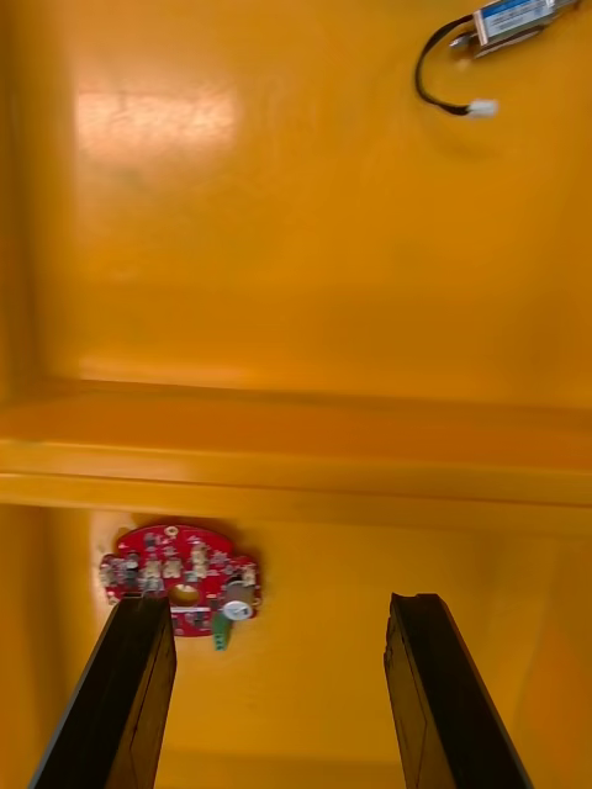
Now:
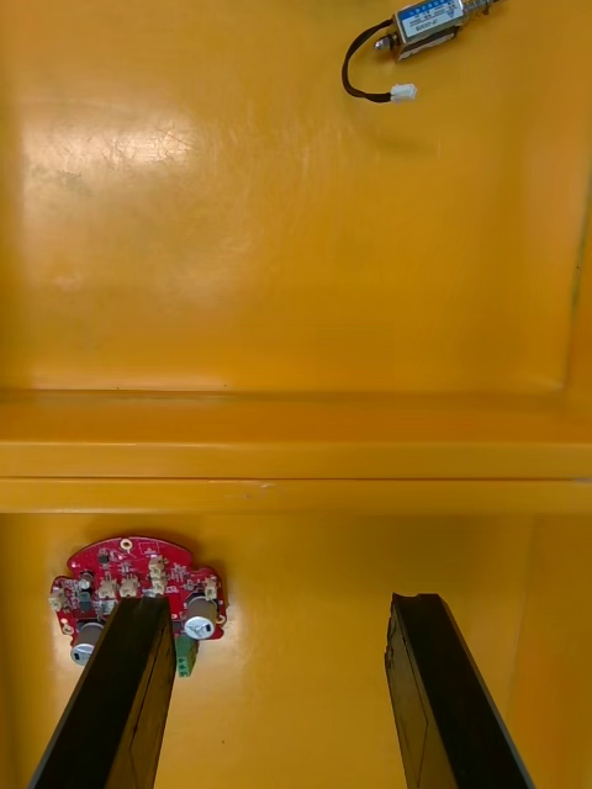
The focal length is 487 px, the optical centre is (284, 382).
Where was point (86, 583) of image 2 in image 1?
[133, 563]
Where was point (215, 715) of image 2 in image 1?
[245, 683]
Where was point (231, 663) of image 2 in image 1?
[262, 640]
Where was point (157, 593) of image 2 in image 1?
[197, 577]
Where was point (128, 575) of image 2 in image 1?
[173, 557]
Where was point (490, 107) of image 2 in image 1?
[568, 112]
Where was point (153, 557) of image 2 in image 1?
[196, 544]
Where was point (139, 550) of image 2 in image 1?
[183, 536]
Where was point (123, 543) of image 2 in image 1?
[169, 529]
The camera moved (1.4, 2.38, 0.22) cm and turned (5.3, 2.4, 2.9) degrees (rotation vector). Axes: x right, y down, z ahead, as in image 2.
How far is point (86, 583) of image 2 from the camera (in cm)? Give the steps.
Same point in image 1: (133, 563)
Lens distortion: small
Corrected for the turn = (133, 563) rotated by (-5.3, -2.4, -2.9) degrees = (115, 628)
Parallax in y = 628 − 583 = 45 px
Pixels from centre = 628 − 382 = 246 px
Depth = (focal length × move down − pixels from centre × move ahead) ÷ parallax = (487 × 2.38 − 246 × 0.22) ÷ 45 = (1159.06 − 54.12) ÷ 45 = 1104.94 ÷ 45 = 24.6 cm
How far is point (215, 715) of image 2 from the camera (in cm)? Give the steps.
Same point in image 1: (245, 683)
Lens distortion: small
Corrected for the turn = (245, 683) rotated by (-5.3, -2.4, -2.9) degrees = (239, 753)
Parallax in y = 753 − 715 = 38 px
Pixels from centre = 753 − 382 = 371 px
Depth = (focal length × move down − pixels from centre × move ahead) ÷ parallax = (487 × 2.38 − 371 × 0.22) ÷ 38 = (1159.06 − 81.62) ÷ 38 = 1077.44 ÷ 38 = 28.4 cm
